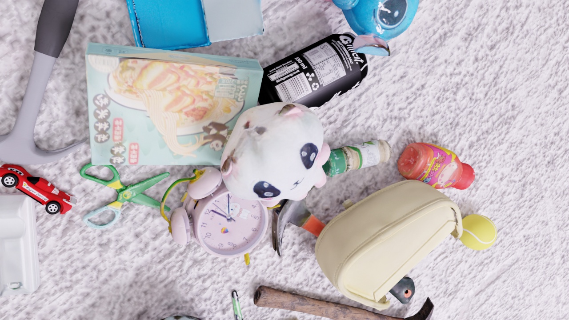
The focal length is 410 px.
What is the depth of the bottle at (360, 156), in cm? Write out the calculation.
Edges: (322, 166), (390, 148)
Actual size ≈ 10.9 cm
Apparent size = √((390 - 322)² + (166 - 148)²) = 70 px
Distance = focal length × actual size / apparent size = 410 × 10.9 / 70 = 63.8 cm
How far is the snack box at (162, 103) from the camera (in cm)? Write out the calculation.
Edges: (87, 103), (257, 103)
Actual size ≈ 20.8 cm
Apparent size = 257 - 87 = 170 px
Distance = focal length × actual size / apparent size = 410 × 20.8 / 170 = 50.2 cm
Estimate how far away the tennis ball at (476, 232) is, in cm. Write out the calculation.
Edges: (459, 238), (496, 238)
Actual size ≈ 6.7 cm
Apparent size = 496 - 459 = 37 px
Distance = focal length × actual size / apparent size = 410 × 6.7 / 37 = 74.2 cm
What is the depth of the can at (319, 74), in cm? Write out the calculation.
Edges: (259, 104), (361, 53)
Actual size ≈ 15.6 cm
Apparent size = √((361 - 259)² + (104 - 53)²) = 114 px
Distance = focal length × actual size / apparent size = 410 × 15.6 / 114 = 56.1 cm
